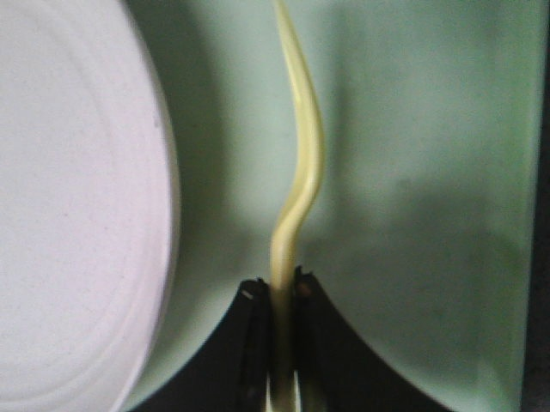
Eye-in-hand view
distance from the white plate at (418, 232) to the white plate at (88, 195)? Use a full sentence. The estimated distance from the white plate at (88, 195) to the white plate at (418, 232) is 0.116 m.
